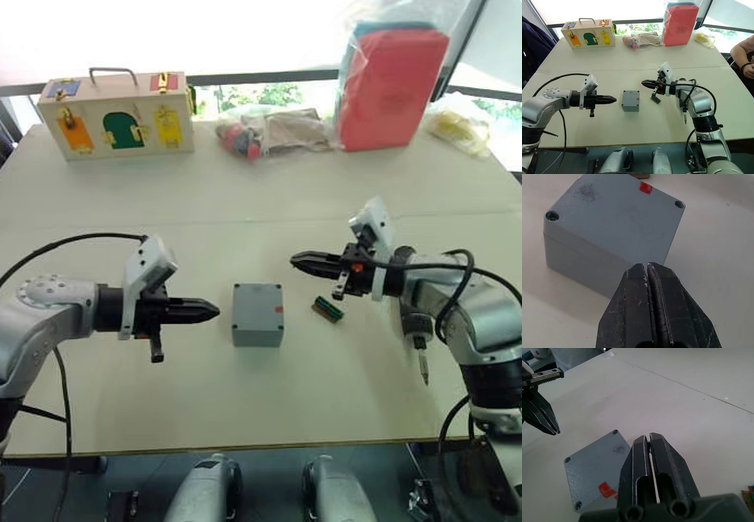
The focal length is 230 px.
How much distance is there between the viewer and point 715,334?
0.216 feet

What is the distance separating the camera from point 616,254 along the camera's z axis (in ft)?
0.444

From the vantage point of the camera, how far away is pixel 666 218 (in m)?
0.164

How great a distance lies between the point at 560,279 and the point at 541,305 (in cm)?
2.4

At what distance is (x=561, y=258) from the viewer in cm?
15.8

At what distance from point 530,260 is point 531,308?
3.8 cm

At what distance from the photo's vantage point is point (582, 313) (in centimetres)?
16.7

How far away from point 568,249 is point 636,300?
0.092 m

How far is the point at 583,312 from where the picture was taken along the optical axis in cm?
16.7

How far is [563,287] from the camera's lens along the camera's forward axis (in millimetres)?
172

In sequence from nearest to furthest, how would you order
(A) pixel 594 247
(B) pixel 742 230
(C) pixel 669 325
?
1. (C) pixel 669 325
2. (A) pixel 594 247
3. (B) pixel 742 230

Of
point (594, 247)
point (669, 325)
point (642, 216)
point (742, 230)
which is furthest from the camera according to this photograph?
point (742, 230)

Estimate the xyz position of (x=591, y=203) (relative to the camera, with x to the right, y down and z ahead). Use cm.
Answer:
(-3.0, -3.8, 14.9)

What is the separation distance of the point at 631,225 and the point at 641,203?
23 mm

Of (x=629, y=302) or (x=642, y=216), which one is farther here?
(x=642, y=216)

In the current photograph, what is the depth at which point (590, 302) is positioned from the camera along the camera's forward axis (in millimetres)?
173

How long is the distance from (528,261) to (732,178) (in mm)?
281

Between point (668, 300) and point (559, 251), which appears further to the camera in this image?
point (559, 251)

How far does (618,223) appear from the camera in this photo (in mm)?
148

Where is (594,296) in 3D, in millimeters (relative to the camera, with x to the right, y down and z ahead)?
(-33, 26, 176)

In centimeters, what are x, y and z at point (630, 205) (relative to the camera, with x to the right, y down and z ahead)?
(-0.5, -3.8, 15.9)

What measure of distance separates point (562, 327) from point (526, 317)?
2.5 centimetres

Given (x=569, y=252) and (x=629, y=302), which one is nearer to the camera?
(x=629, y=302)
